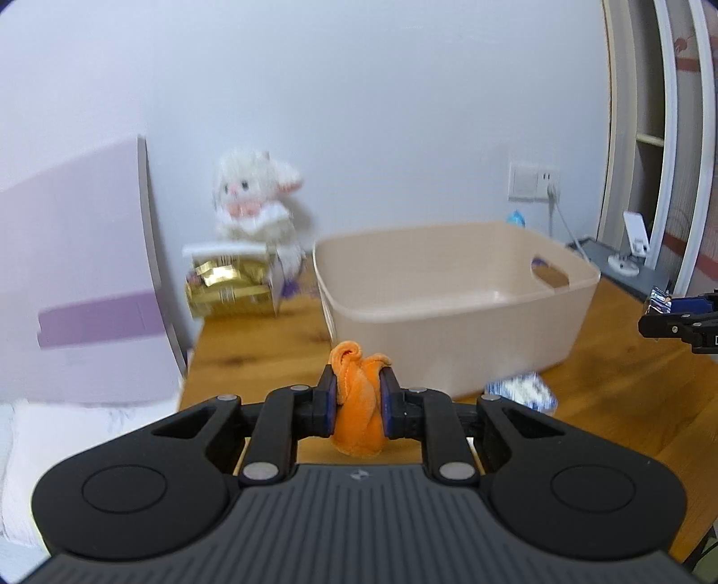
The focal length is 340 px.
Given the blue-and-white packet seen at [523, 391] and the scrunched orange cloth seen at [360, 405], the farther one from the lens is the blue-and-white packet.
The distance between the lens and the shiny gold packet seen at [228, 288] is forty-six centimetres.
The depth of the lilac headboard seen at [80, 278] exceeds that of the wooden table seen at [264, 355] by ten centimetres.
The range from the camera to the white plush bunny seen at [254, 201] is fifty-two centimetres.
From where the picture was taken, pixel [338, 263] is about forty-two centimetres away.
Measured from the camera, the farther of pixel [597, 291] and pixel [629, 348] is pixel [597, 291].
Comparing pixel [430, 336] and pixel [258, 292], the smaller distance from the camera belongs to pixel [430, 336].
Pixel [615, 294] is at a depth of fifty centimetres.
